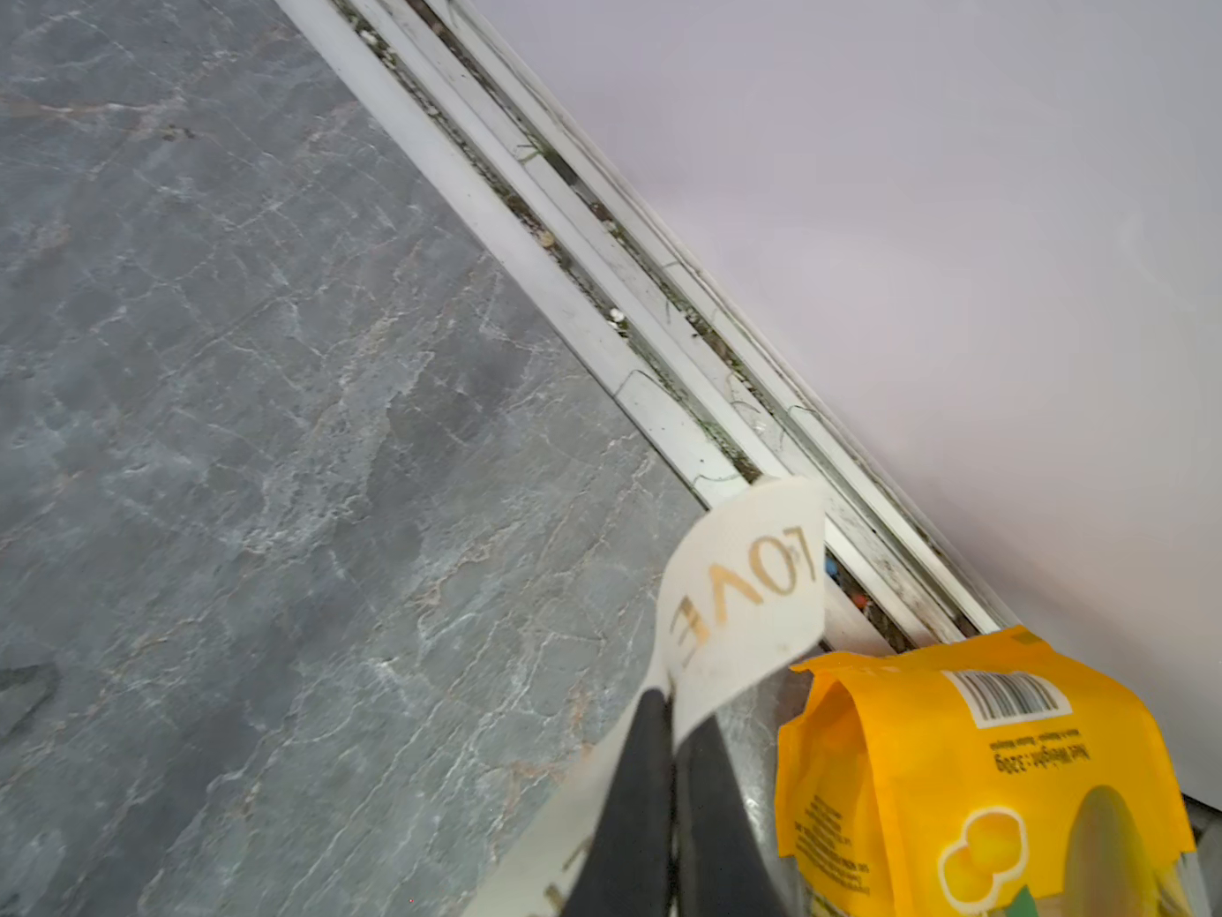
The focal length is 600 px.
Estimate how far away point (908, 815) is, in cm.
18.6
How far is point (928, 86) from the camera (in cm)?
15.0
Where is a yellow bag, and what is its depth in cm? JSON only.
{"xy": [979, 789], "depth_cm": 19.4}
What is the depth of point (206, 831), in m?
0.208
